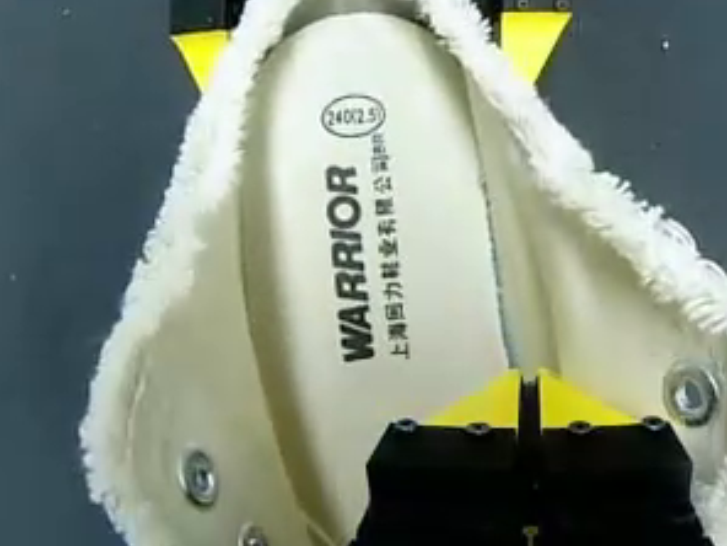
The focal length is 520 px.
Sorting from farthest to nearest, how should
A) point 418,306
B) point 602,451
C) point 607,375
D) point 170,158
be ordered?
point 170,158 > point 418,306 > point 607,375 > point 602,451

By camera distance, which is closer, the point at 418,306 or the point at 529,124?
the point at 529,124

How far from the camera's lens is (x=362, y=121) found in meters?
0.130

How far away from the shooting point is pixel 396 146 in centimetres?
12.9

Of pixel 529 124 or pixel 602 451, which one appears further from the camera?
pixel 529 124

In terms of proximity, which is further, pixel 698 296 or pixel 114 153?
pixel 114 153

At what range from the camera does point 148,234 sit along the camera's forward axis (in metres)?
0.171

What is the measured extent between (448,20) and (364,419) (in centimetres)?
9.6

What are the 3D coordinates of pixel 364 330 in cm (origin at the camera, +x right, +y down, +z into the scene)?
(0.0, 1.4, 12.6)

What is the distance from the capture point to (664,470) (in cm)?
6.4

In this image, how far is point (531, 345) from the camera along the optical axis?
11.2cm

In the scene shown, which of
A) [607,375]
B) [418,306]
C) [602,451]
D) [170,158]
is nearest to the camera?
[602,451]

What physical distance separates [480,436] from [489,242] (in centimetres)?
5.4

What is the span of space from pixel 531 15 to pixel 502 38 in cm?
1.0

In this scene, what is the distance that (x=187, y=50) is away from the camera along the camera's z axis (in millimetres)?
143

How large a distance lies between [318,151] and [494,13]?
0.211 feet

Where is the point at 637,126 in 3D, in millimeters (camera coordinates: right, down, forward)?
(88, -47, 146)

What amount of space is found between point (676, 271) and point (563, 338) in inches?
1.18

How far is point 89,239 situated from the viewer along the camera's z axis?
0.175 meters

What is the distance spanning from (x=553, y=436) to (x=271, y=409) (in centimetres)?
7.0

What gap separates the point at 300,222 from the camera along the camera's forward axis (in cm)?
13.0

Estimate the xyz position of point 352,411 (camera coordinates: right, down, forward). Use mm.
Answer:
(-4, 34, 125)

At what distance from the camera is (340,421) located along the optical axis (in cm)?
12.5
